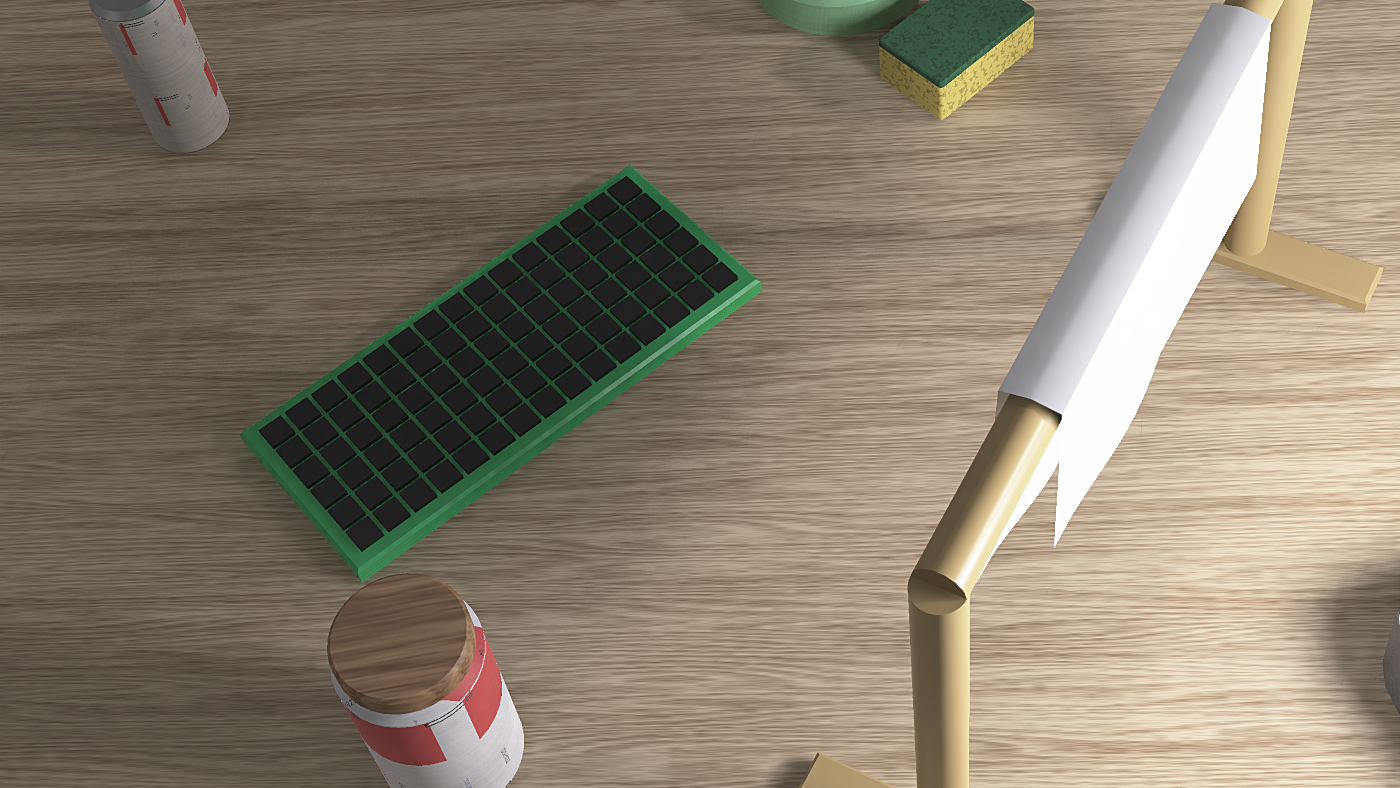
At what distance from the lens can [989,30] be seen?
1.333 meters

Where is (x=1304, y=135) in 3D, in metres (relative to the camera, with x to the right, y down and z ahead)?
(0.379, -0.162, 1.306)

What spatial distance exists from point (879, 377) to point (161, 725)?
45.8 centimetres

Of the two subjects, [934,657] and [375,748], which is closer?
[934,657]

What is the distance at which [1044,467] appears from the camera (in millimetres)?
1034

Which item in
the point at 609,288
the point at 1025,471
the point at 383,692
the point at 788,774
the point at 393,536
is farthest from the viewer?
the point at 609,288

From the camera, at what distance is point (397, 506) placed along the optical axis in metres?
1.202

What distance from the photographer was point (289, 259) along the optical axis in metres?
1.336

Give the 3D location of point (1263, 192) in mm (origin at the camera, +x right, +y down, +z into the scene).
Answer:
(324, -116, 1194)

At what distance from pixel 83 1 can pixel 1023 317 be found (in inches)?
28.32

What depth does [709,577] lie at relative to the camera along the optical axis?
1.174 metres

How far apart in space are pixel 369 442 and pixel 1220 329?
50.8cm

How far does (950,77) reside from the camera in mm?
1315

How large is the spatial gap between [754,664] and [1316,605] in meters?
0.306

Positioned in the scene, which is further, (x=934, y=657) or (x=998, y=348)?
(x=998, y=348)

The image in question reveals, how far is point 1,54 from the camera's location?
1.469 metres

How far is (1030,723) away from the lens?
3.623ft
